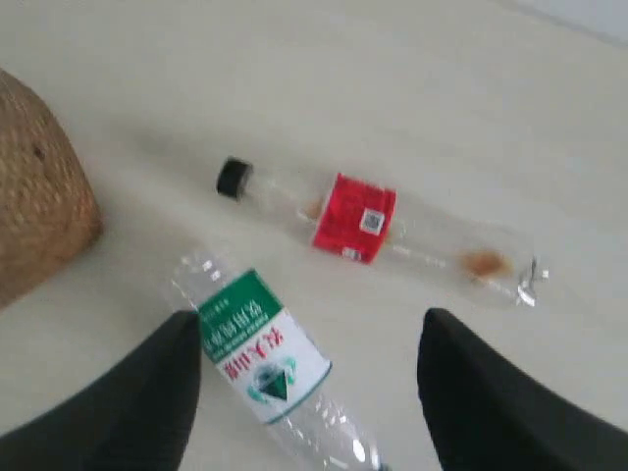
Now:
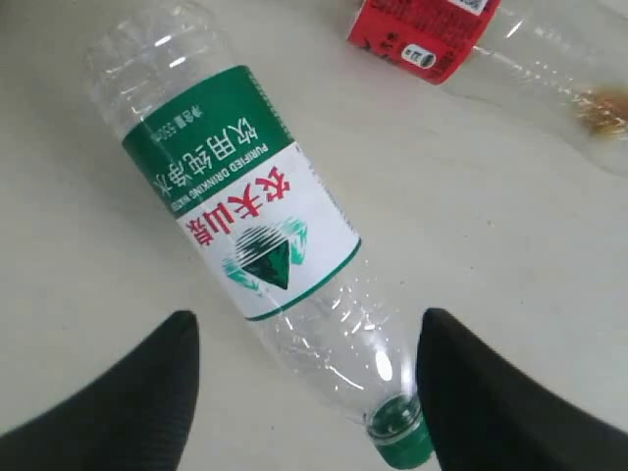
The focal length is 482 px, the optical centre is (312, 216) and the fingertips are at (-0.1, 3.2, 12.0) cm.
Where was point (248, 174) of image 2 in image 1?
[257, 332]
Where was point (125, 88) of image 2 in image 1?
[185, 292]
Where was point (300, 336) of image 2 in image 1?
[298, 430]
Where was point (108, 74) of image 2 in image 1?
[174, 284]
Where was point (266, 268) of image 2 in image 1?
[273, 389]
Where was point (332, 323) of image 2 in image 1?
[317, 420]
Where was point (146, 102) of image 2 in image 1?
[198, 299]
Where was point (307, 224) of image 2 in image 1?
[295, 358]
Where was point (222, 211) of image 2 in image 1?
[244, 357]
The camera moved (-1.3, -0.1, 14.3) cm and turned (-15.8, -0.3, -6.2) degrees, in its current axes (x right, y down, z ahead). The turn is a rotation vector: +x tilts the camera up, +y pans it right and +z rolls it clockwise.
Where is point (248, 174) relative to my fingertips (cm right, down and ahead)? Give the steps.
Same point in image 1: (257, 332)
Lens distortion: small
Corrected for the turn = (257, 332) rotated by (15.8, 0.3, 6.2) degrees = (256, 191)
Shift in y = 191 − 174 = 17 px
Pixels from centre = 191 − 216 = -25 px
Depth = (focal length × move down − pixels from centre × move ahead) ÷ shift = (482 × (-0.1) − (-25) × 14.3) ÷ 17 = (-48.2 − (-357.5)) ÷ 17 = 309.3 ÷ 17 = 18.2 cm
Right of the camera = (x − centre x) × depth ÷ focal length = (248 − 312) × 18.2 ÷ 482 = -2.4 cm
Down from the camera = (y − centre y) × depth ÷ focal length = (174 − 216) × 18.2 ÷ 482 = -1.6 cm
Offset = (right, down, depth) − fingertips = (-2.4, -1.6, 18.2) − (-0.1, 3.2, 12.0) = (-2.3, -4.8, 6.2) cm
Between the fingers? no
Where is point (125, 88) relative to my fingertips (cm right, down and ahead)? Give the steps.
Same point in image 1: (185, 292)
Lens distortion: small
Corrected for the turn = (185, 292) rotated by (15.8, 0.3, 6.2) degrees = (188, 144)
Shift in x = 188 − 125 = 63 px
Pixels from centre = 188 − 312 = -124 px
Depth = (focal length × move right − pixels from centre × move ahead) ÷ shift = (482 × (-1.3) − (-124) × 14.3) ÷ 63 = (-626.6 − (-1773.2)) ÷ 63 = 1146.6 ÷ 63 = 18.2 cm
Right of the camera = (x − centre x) × depth ÷ focal length = (125 − 312) × 18.2 ÷ 482 = -7.1 cm
Down from the camera = (y − centre y) × depth ÷ focal length = (88 − 216) × 18.2 ÷ 482 = -4.8 cm
Offset = (right, down, depth) − fingertips = (-7.1, -4.8, 18.2) − (-0.1, 3.2, 12.0) = (-7.0, -8.0, 6.2) cm
Between the fingers? no
